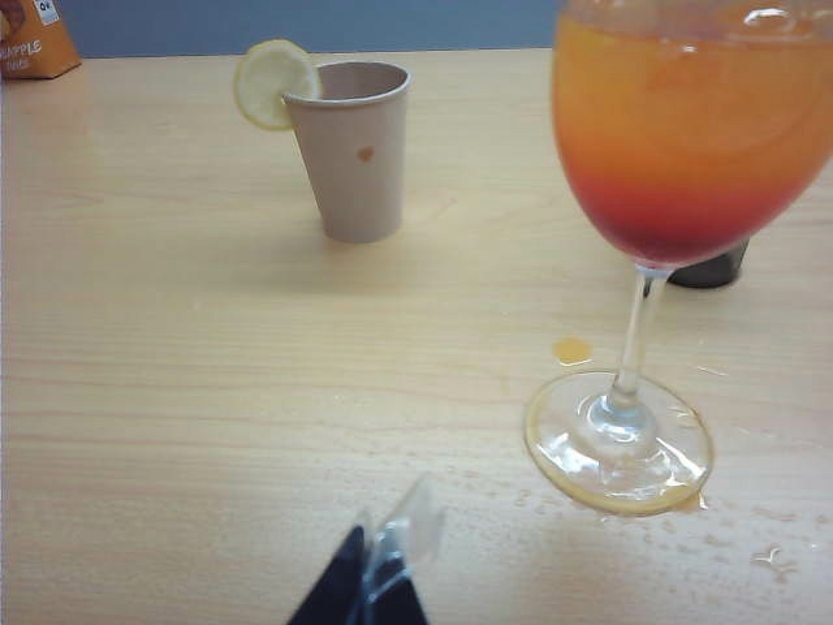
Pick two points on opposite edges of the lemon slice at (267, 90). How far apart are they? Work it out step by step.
Actual size ≈ 4.8 cm
Endpoints: (245, 115), (304, 50)
Size in pixels = √((304 - 245)² + (115 - 50)²) = 88 px
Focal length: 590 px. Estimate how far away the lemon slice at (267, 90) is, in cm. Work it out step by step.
Distance from the camera = focal length · actual size / size in pixels = 590 · 4.8 / 88 = 32.2 cm
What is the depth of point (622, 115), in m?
0.139
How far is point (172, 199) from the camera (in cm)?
44.3
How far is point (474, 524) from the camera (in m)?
0.224
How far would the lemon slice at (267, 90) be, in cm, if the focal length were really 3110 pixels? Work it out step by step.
Distance from the camera = focal length · actual size / size in pixels = 3110 · 4.8 / 88 = 169.6 cm
